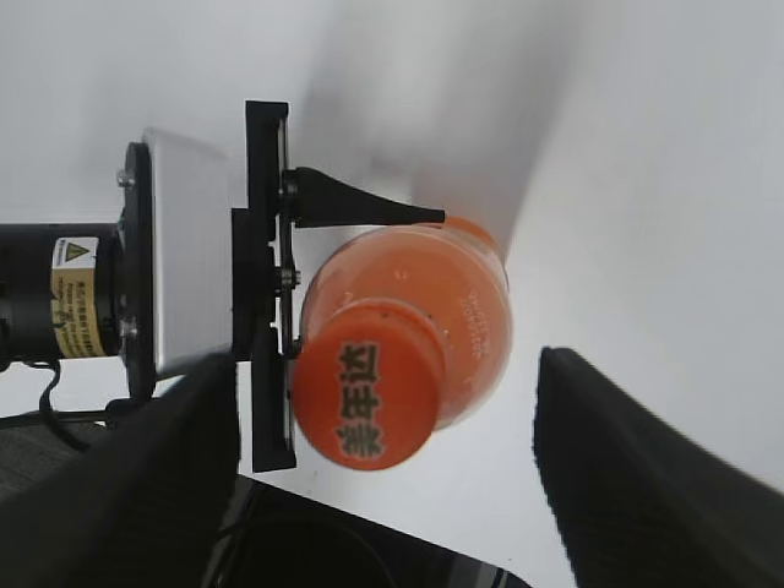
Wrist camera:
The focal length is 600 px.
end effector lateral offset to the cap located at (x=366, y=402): Left by 0.4cm.
